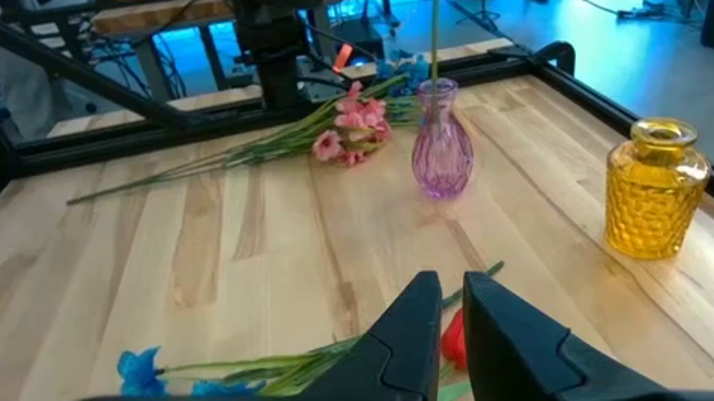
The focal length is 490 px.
What's the lateral misalignment of the yellow vase @ x=659, y=170 relative to the jaws?
Roughly 16.6 cm to the right.

Forward gap along the approach axis between gripper tips and the red flower @ x=451, y=343?
Roughly 16.9 cm.

Robot, how far up or down in your own frame do you need to shift to line up with the red flower @ x=451, y=343?
I'd say 13.4 cm down.

Tell me the along-axis distance from the gripper's tips to the yellow vase @ x=659, y=170.
About 24.4 cm, forward only.

